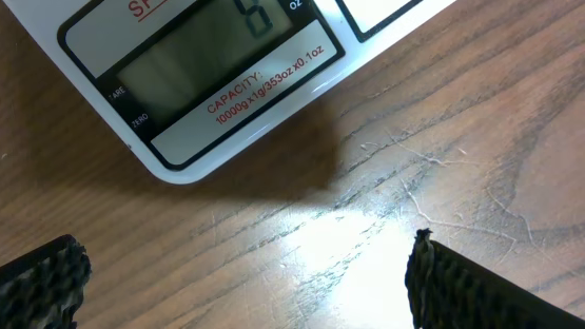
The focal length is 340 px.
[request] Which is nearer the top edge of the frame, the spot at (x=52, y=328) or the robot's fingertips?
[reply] the robot's fingertips
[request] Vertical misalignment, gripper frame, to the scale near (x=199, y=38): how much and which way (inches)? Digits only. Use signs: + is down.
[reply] -2
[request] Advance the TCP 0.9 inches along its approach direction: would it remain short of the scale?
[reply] yes
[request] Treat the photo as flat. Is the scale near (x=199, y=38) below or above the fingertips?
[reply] above
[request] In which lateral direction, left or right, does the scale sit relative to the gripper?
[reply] left
